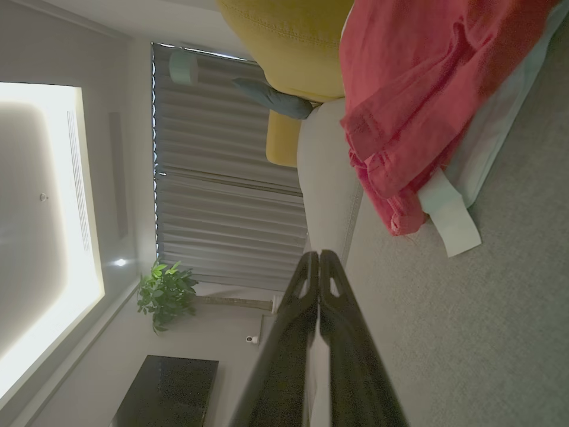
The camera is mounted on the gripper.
Q: Is the surface at (x=411, y=246) more than 10 centimetres from where the picture was taken? Answer yes or no.
A: yes
Q: Is the surface at (x=288, y=238) more than 200 centimetres from where the picture was taken? Answer yes or no.
A: yes
Q: Depth ordering question: the surface at (x=508, y=182) in front of the surface at (x=237, y=144) relative to the camera? Answer yes or no.
A: yes
Q: Say the depth of the surface at (x=80, y=168). Round it.
A: 296 centimetres
Q: For this image, determine the depth of the surface at (x=563, y=342). Round it.
A: 11 centimetres
Q: Estimate the camera's range to the surface at (x=191, y=72). Round it.
A: 313 centimetres
Q: Between the surface at (x=191, y=72) and the surface at (x=563, y=342), how far is it? Round it.
A: 352 centimetres
